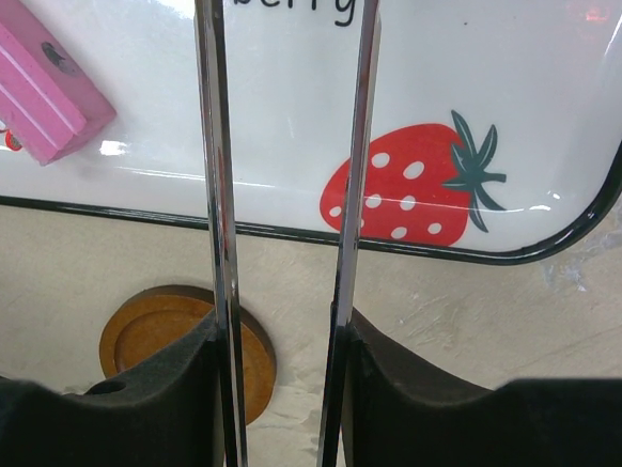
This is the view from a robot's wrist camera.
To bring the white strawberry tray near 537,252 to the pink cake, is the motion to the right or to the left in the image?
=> Left.
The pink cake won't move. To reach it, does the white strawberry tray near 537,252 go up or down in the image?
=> Up.
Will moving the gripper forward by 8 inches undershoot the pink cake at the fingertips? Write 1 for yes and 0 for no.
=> 0
